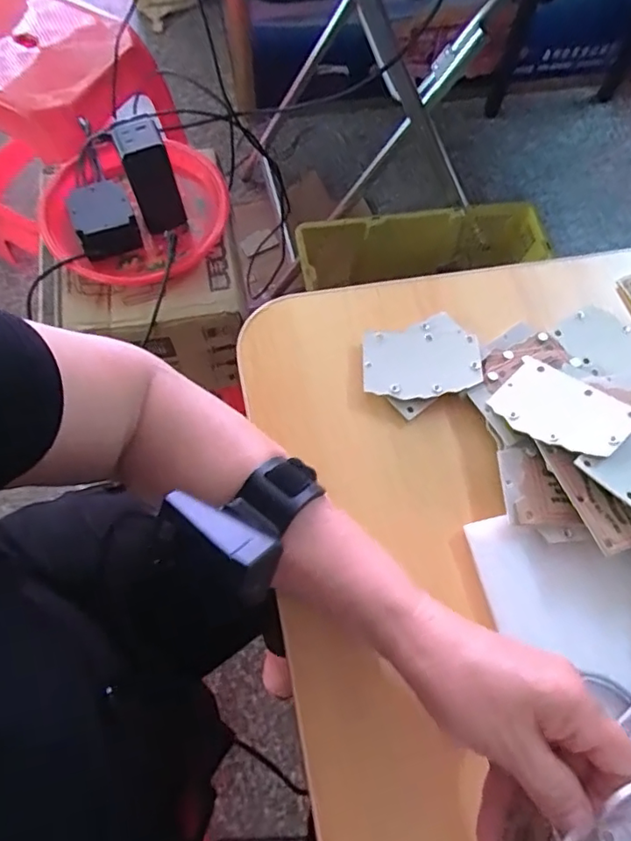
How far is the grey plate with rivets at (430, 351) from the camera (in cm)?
41.0
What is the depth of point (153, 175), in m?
0.68
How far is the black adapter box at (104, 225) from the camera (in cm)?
71.5
